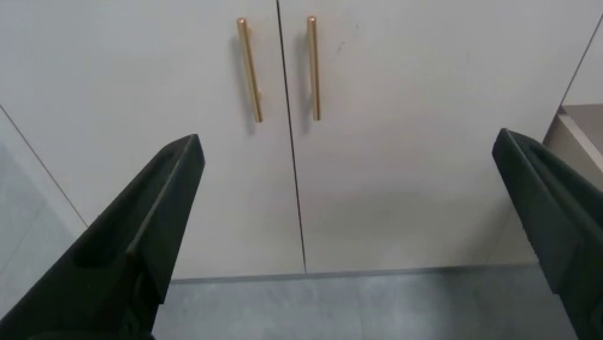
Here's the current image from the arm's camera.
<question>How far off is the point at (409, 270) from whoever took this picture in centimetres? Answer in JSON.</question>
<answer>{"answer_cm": 96.2}</answer>
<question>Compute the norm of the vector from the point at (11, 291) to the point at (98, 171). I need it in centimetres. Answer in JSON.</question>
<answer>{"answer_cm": 22.1}</answer>
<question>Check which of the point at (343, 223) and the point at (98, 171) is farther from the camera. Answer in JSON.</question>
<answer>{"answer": "point at (343, 223)"}</answer>
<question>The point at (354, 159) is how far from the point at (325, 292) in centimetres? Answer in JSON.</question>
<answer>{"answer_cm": 44.4}</answer>
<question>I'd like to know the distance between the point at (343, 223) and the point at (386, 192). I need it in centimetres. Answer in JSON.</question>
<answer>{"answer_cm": 11.2}</answer>
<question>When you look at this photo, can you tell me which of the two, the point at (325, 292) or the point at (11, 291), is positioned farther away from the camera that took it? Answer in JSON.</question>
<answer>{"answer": "point at (325, 292)"}</answer>
